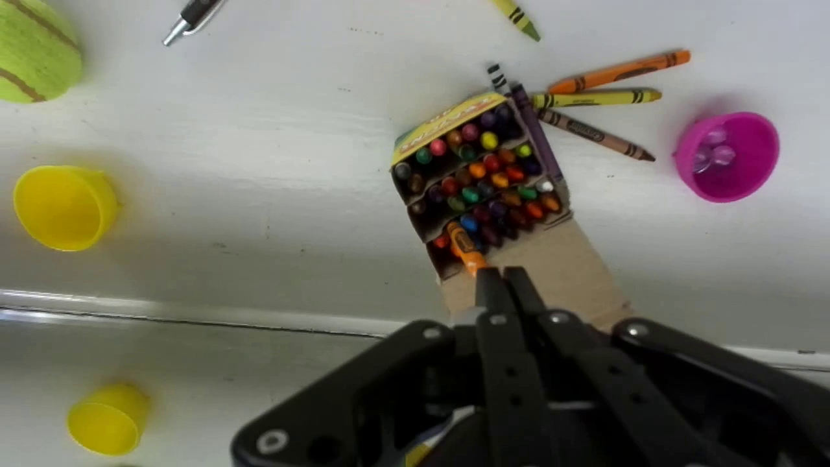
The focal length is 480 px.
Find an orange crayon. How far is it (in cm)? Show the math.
Position in the image: (615, 73)
Endpoints: (549, 91), (689, 53)
Apparent size = √((689 − 549)² + (91 − 53)²) = 145 px
Physical size ≈ 9.2 cm
Distance from the camera = focal length × physical size ÷ apparent size = 480 × 9.2 ÷ 145 = 30.5 cm
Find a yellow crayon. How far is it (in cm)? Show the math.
Position in the image: (632, 96)
Endpoints: (533, 101), (661, 95)
Apparent size = √((661 − 533)² + (101 − 95)²) = 128 px
Physical size ≈ 8.7 cm
Distance from the camera = focal length × physical size ÷ apparent size = 480 × 8.7 ÷ 128 = 32.6 cm
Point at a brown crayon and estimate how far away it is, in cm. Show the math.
Position in the image: (552, 117)
Endpoints: (538, 112), (655, 160)
Apparent size = √((655 − 538)² + (160 − 112)²) = 126 px
Physical size ≈ 9.3 cm
Distance from the camera = focal length × physical size ÷ apparent size = 480 × 9.3 ÷ 126 = 35.4 cm
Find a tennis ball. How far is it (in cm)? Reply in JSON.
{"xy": [39, 43], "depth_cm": 27.1}
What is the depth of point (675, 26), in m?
0.310
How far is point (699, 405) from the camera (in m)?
0.107
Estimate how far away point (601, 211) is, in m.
0.360
